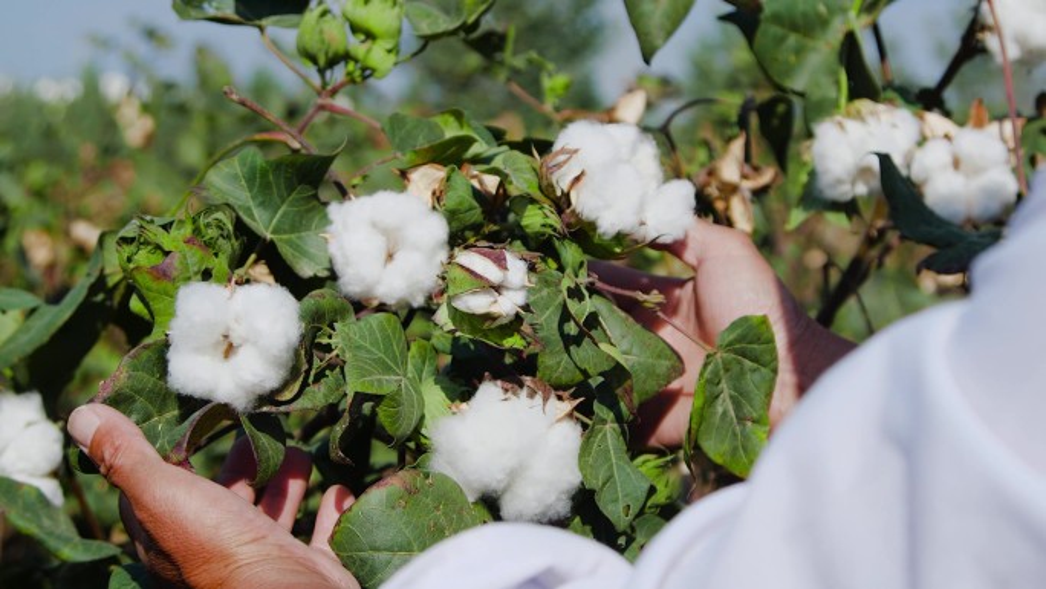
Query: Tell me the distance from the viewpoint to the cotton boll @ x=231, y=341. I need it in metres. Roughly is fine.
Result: ~0.84 metres
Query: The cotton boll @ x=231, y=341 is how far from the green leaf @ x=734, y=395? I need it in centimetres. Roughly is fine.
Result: ~27 centimetres
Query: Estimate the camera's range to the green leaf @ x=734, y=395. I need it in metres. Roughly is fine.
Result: ~0.93 metres
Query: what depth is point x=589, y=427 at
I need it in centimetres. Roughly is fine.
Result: ~88 centimetres
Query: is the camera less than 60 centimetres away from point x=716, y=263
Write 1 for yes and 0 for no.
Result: 0
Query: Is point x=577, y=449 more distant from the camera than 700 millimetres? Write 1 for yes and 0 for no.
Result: 1
